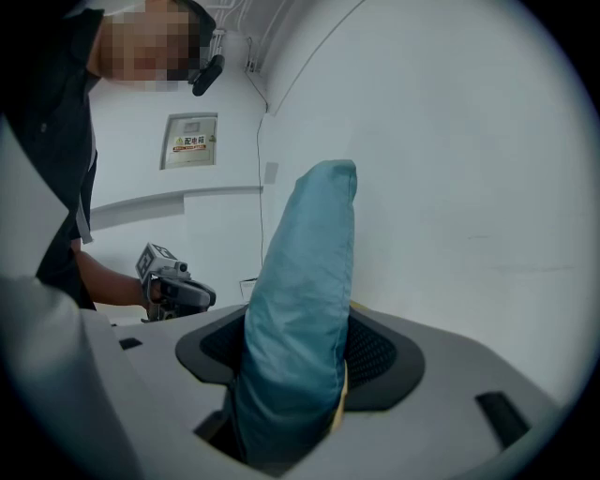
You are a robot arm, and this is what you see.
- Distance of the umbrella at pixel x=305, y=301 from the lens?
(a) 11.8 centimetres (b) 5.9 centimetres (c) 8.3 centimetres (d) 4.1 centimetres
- (c)
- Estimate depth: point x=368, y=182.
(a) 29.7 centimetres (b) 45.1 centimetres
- (b)
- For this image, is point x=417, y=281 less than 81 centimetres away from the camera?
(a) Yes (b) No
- (a)
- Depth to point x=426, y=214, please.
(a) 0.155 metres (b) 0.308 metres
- (b)
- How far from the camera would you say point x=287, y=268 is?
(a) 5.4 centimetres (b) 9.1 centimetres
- (b)
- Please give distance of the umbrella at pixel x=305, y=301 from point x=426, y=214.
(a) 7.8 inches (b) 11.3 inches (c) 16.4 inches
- (c)
